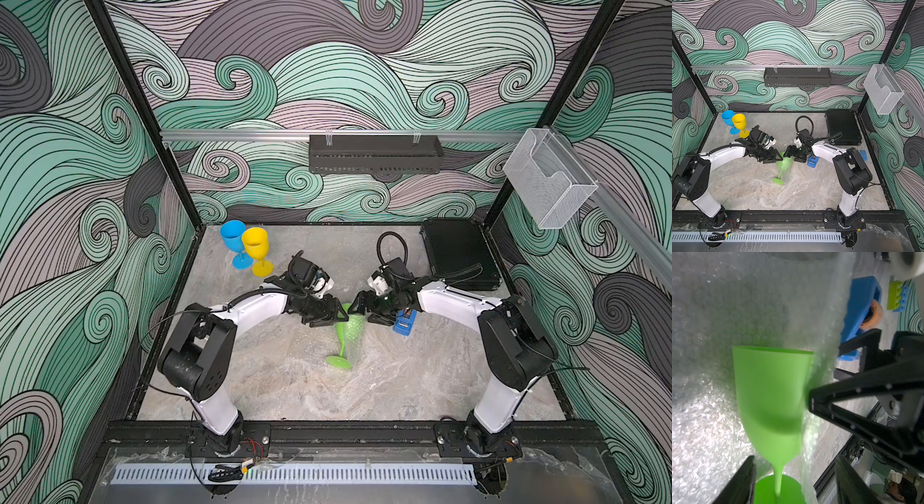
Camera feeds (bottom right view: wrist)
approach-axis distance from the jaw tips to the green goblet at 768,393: 2.1 cm
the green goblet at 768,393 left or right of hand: Left
